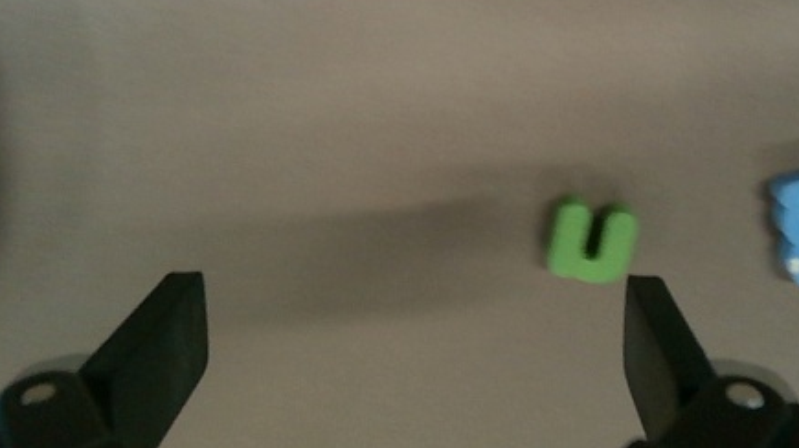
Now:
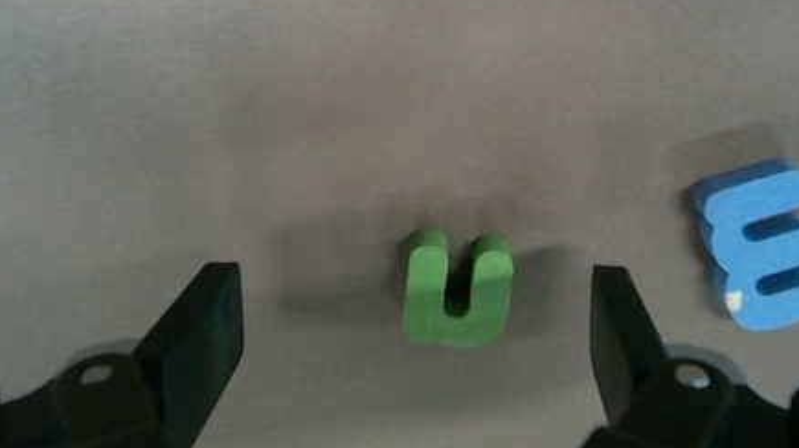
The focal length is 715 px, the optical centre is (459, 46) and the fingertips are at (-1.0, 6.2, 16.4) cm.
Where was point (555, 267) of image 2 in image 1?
[662, 230]
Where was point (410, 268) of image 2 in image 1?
[557, 221]
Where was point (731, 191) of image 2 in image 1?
out of view
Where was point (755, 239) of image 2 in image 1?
out of view
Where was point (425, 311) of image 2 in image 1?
[567, 254]
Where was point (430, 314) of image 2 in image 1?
[570, 256]
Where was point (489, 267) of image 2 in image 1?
[619, 225]
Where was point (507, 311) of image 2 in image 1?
[631, 258]
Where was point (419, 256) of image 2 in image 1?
[566, 212]
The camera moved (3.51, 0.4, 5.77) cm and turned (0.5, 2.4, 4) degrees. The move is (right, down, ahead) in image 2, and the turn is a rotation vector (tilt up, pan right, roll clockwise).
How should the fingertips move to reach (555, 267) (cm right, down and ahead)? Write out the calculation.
Same point in image 1: (662, 230)
Lens distortion: small
Corrected for the turn = (662, 230) rotated by (-0.5, -2.4, -4) degrees = (643, 221)
Shift in x = 643 - 555 = 88 px
Pixels from centre = 643 - 459 = 184 px
Depth = (focal length * move right - pixels from centre * move ahead) / shift = (715 * 3.51 - 184 * 5.77) / 88 = (2509.65 - 1061.68) / 88 = 1447.97 / 88 = 16.5 cm
Right of the camera = (x - centre x) * depth / focal length = (555 - 459) * 16.5 / 715 = 2.2 cm
Down from the camera = (y - centre y) * depth / focal length = (267 - 46) * 16.5 / 715 = 5.1 cm
Offset = (right, down, depth) - fingertips = (2.2, 5.1, 16.5) - (-1.0, 6.2, 16.4) = (3.2, -1.1, 0.1) cm
Between the fingers? maybe
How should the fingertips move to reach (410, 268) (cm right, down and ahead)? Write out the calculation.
Same point in image 1: (557, 221)
Lens distortion: small
Corrected for the turn = (557, 221) rotated by (-0.5, -2.4, -4) degrees = (539, 220)
Shift in x = 539 - 410 = 129 px
Pixels from centre = 539 - 459 = 80 px
Depth = (focal length * move right - pixels from centre * move ahead) / shift = (715 * 3.51 - 80 * 5.77) / 129 = (2509.65 - 461.6) / 129 = 2048.05 / 129 = 15.9 cm
Right of the camera = (x - centre x) * depth / focal length = (410 - 459) * 15.9 / 715 = -1.1 cm
Down from the camera = (y - centre y) * depth / focal length = (268 - 46) * 15.9 / 715 = 4.9 cm
Offset = (right, down, depth) - fingertips = (-1.1, 4.9, 15.9) - (-1.0, 6.2, 16.4) = (-0.1, -1.3, -0.5) cm
Between the fingers? maybe
